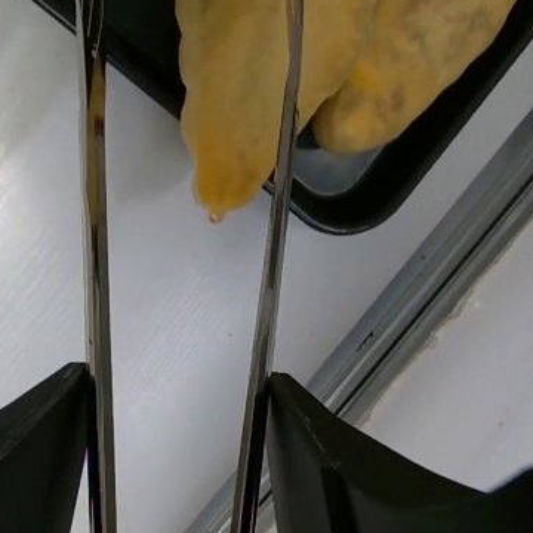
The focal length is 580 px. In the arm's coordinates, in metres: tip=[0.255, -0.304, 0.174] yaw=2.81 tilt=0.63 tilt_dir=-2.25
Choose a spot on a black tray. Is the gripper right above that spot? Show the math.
Black tray: at (344, 194)
Spot straight below the gripper: (114, 257)
Gap right in the image ≈ 0.124 m
Gap up in the image ≈ 0.030 m
Image right, in the arm's axes = (cos(yaw), sin(yaw)) = (cos(2.81), sin(2.81)) = (-0.946, 0.326)
Image up, in the arm's axes = (-sin(yaw), cos(yaw)) = (-0.326, -0.946)
Move = gap right × image right + gap up × image up = 0.124 × (-0.946, 0.326) + 0.030 × (-0.326, -0.946) = (-0.127, 0.012) m
New position = tip + move = (0.255, -0.304) + (-0.127, 0.012) = (0.128, -0.292) m
Distance to move = √((-0.127)² + 0.012²) = 0.128 m
Lined up (within 0.02 m)? 0.128 ≥ 0.02, so no
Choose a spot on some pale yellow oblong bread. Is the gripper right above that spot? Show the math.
Pale yellow oblong bread: at (443, 9)
Spot straight below the gripper: (114, 257)
Gap right in the image ≈ 0.145 m
Gap up in the image ≈ 0.114 m
Image right, in the arm's axes = (cos(yaw), sin(yaw)) = (cos(2.81), sin(2.81)) = (-0.946, 0.326)
Image up, in the arm's axes = (-sin(yaw), cos(yaw)) = (-0.326, -0.946)
Move = gap right × image right + gap up × image up = 0.145 × (-0.946, 0.326) + 0.114 × (-0.326, -0.946) = (-0.174, -0.061) m
New position = tip + move = (0.255, -0.304) + (-0.174, -0.061) = (0.081, -0.365) m
Distance to move = √((-0.174)² + (-0.061)²) = 0.184 m
Lined up (within 0.02 m)? 0.184 ≥ 0.02, so no
